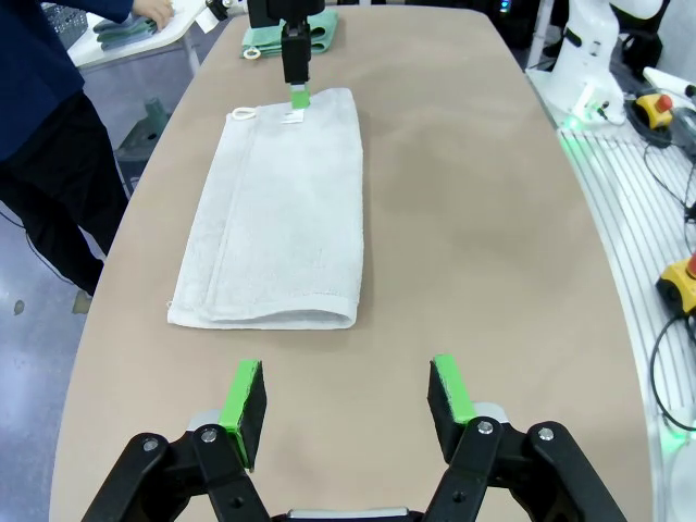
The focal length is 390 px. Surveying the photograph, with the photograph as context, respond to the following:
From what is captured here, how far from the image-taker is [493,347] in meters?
0.348

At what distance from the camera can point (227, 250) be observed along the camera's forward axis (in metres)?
0.419

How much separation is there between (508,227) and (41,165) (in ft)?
2.775

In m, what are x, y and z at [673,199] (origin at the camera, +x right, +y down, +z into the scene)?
(0.694, -0.146, 0.619)

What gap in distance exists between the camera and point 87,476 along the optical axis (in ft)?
0.944

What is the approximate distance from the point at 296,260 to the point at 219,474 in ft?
1.079

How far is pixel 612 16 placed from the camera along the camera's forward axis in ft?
1.764

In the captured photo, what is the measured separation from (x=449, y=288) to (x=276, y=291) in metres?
0.172

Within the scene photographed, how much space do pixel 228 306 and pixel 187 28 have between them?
2.753ft

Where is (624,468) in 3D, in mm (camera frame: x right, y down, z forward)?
(262, 188, 270)

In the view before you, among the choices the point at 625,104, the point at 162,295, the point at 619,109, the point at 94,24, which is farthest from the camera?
the point at 94,24

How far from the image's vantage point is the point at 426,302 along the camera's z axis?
1.233ft

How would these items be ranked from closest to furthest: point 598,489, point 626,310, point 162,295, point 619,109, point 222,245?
point 598,489, point 162,295, point 222,245, point 626,310, point 619,109

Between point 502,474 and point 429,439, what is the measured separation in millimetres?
229

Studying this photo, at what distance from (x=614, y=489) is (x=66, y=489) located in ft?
1.736

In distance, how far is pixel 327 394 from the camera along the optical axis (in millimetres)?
333

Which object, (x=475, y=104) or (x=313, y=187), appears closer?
(x=313, y=187)

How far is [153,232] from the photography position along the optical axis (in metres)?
0.440

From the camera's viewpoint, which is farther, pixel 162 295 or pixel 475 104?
pixel 475 104

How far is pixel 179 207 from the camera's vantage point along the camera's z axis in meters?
0.459

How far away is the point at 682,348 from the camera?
1.501ft

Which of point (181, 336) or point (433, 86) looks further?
point (433, 86)

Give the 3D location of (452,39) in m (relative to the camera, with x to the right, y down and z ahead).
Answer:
(0.209, -0.448, 0.664)
